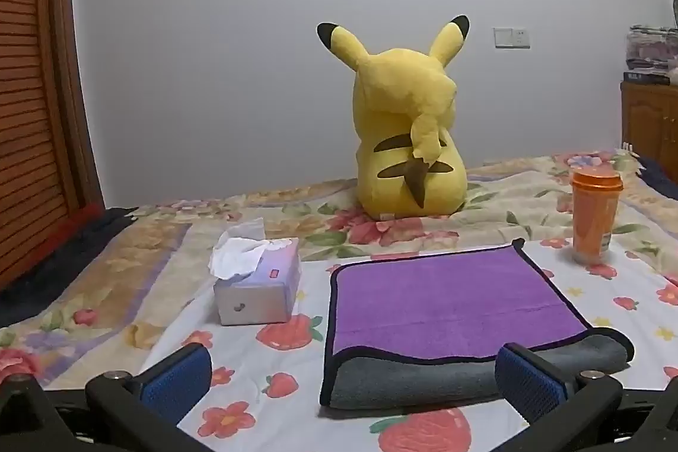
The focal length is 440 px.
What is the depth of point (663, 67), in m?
1.48
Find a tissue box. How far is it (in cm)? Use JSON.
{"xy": [257, 288], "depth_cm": 51.7}
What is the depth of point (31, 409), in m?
0.07
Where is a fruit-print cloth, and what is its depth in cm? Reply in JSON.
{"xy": [667, 339], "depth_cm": 39.5}
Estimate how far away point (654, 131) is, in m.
1.61
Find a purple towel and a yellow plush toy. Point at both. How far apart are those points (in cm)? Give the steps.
Purple towel: at (442, 302), depth ≈ 53.8 cm
Yellow plush toy: at (405, 130), depth ≈ 86.7 cm
Difference across the image ≈ 30.1 cm
Depth difference = 86.7 − 53.8 = 32.9 cm
Distance = √(difference across the image² + depth difference²) = √(30.1² + 32.9²) = 44.6 cm
